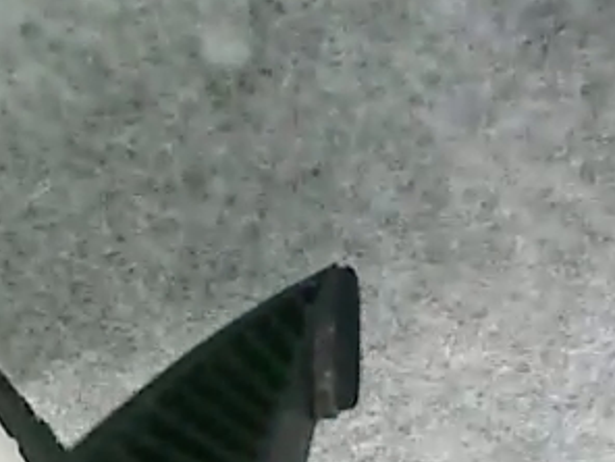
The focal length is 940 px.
**Question:** Quick check: how far is the point at (360, 227) from the point at (5, 352)?
(1) 81 millimeters
(2) 157 millimeters
**Answer:** 1

**Question:** For the log: distance between the point at (443, 309) and the point at (221, 50)?
(1) 68 millimeters
(2) 16 millimeters
(3) 33 millimeters
**Answer:** 1

**Question:** how far between the point at (185, 250) and the point at (3, 103)
(1) 43 millimeters
(2) 29 millimeters
**Answer:** 1

**Question:** How far into the scene is the point at (370, 40), counting from the camera?
(1) 161 millimeters
(2) 275 millimeters
**Answer:** 1

**Question:** What's the z-distance of the point at (360, 227) from the camera?
(1) 100 millimeters
(2) 182 millimeters
(3) 55 millimeters
**Answer:** 2

**Question:** Need depth of the point at (185, 250) from the camera.
(1) 93 millimeters
(2) 189 millimeters
**Answer:** 2

**Question:** Determine whether the point at (5, 352) is positioned farther from the camera than the point at (221, 50).
(1) No
(2) Yes
**Answer:** 2

**Question:** Tell me how far into the scene the point at (443, 309) sits, measured from the camera.
(1) 1224 millimeters
(2) 353 millimeters
(3) 190 millimeters
(4) 657 millimeters
**Answer:** 3

